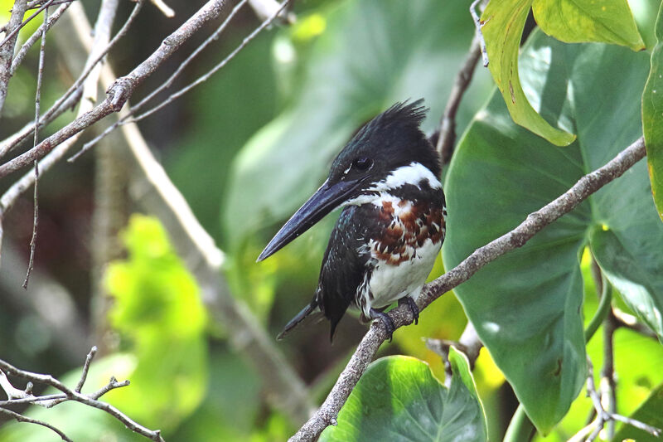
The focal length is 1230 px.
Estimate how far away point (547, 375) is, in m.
0.706
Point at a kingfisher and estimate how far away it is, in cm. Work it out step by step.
Location: (375, 221)
Endpoints: (331, 338), (414, 101)
Size in the image = sqrt((414 - 331)**2 + (338 - 101)**2) = 251 px
Real size ~ 15.4 cm
Depth = focal length * real size / size in the image = 1230 * 15.4 / 251 = 75.5 cm
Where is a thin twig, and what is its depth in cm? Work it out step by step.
Location: (462, 276)
Endpoints: (291, 438), (641, 137)
Size in the image = sqrt((641 - 291)**2 + (438 - 137)**2) = 462 px
Real size ~ 24.7 cm
Depth = focal length * real size / size in the image = 1230 * 24.7 / 462 = 65.8 cm
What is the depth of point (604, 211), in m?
0.726
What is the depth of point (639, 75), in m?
0.723
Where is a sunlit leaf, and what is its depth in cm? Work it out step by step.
Location: (529, 182)
Endpoints: (535, 424), (578, 46)
Size in the image = sqrt((578 - 535)**2 + (424 - 46)**2) = 380 px
Real size ~ 22.7 cm
Depth = focal length * real size / size in the image = 1230 * 22.7 / 380 = 73.5 cm
